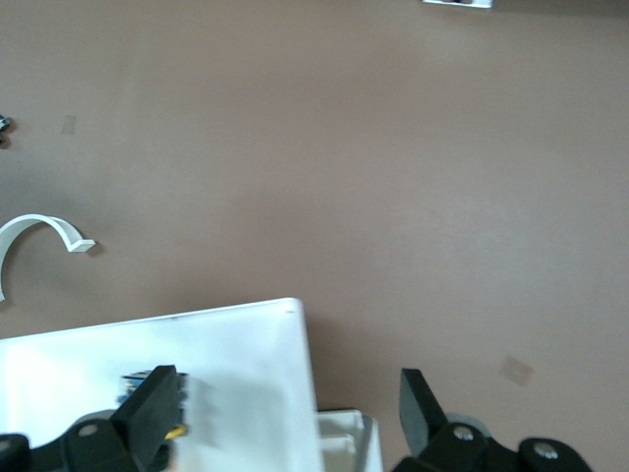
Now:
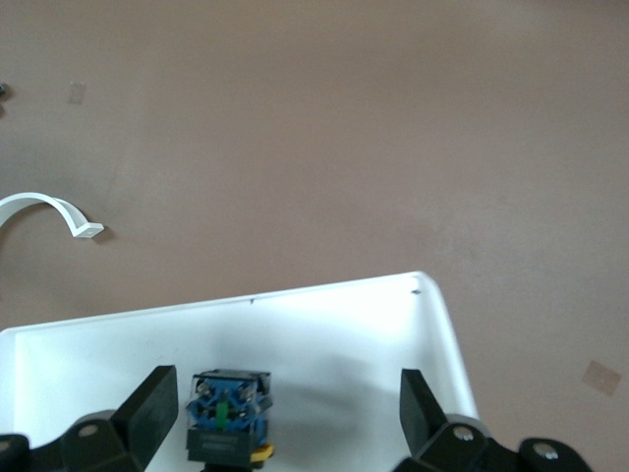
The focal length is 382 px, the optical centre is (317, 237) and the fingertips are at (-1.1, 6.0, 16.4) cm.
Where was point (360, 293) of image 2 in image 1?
[249, 314]
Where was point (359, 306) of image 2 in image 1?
[249, 324]
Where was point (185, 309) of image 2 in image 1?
[126, 324]
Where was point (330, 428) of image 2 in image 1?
[238, 416]
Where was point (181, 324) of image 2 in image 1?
[124, 337]
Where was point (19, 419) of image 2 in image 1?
[11, 420]
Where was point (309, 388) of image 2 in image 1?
[217, 385]
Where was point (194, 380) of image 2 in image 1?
[122, 380]
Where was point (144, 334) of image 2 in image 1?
[102, 344]
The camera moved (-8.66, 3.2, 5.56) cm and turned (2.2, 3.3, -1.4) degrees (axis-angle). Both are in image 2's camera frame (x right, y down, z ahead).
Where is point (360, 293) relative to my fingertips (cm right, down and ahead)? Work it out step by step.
Match in image 1: (249, 314)
Lens distortion: small
Without the rotation = (249, 314) rotated by (-2.2, -3.3, 1.4) degrees = (223, 328)
Parallax in x = 223 - 360 = -137 px
Pixels from centre = 223 - 317 = -94 px
Depth = (focal length * move right - pixels from centre * move ahead) / parallax = (382 * (-8.66) - (-94) * 5.56) / (-137) = (-3308.12 - (-522.64)) / (-137) = -2785.48 / (-137) = 20.3 cm
Right of the camera = (x - centre x) * depth / focal length = (360 - 317) * 20.3 / 382 = 2.3 cm
Down from the camera = (y - centre y) * depth / focal length = (293 - 237) * 20.3 / 382 = 3.0 cm
Offset = (right, down, depth) - fingertips = (2.3, 3.0, 20.3) - (-1.1, 6.0, 16.4) = (3.4, -3.0, 3.9) cm
Between the fingers? no
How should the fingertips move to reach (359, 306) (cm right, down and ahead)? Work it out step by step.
Match in image 1: (249, 324)
Lens distortion: small
Without the rotation = (249, 324) rotated by (-2.2, -3.3, 1.4) degrees = (223, 339)
Parallax in x = 223 - 359 = -136 px
Pixels from centre = 223 - 317 = -94 px
Depth = (focal length * move right - pixels from centre * move ahead) / parallax = (382 * (-8.66) - (-94) * 5.56) / (-136) = (-3308.12 - (-522.64)) / (-136) = -2785.48 / (-136) = 20.5 cm
Right of the camera = (x - centre x) * depth / focal length = (359 - 317) * 20.5 / 382 = 2.3 cm
Down from the camera = (y - centre y) * depth / focal length = (306 - 237) * 20.5 / 382 = 3.7 cm
Offset = (right, down, depth) - fingertips = (2.3, 3.7, 20.5) - (-1.1, 6.0, 16.4) = (3.4, -2.3, 4.1) cm
Between the fingers? no
